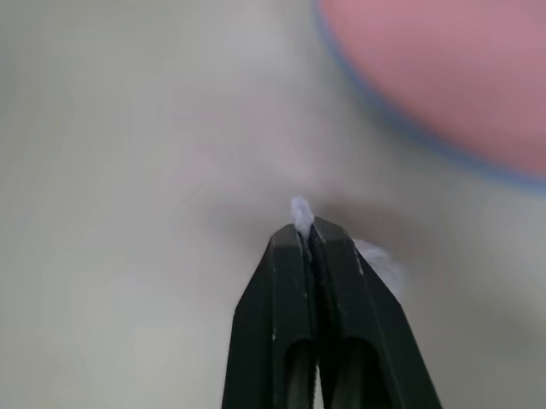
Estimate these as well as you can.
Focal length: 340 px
Taking depth into account, the point at 278,293 and the point at 331,226 are 28 millimeters apart.
The camera sees the point at 317,278 at a depth of 72 millimeters.
Going straight from the point at 333,383 to the point at 297,302 covers 16 millimeters.
Measured from the camera, the point at 297,302 is 62 millimeters away.
In camera coordinates, the point at 318,233 has a depth of 80 millimeters.
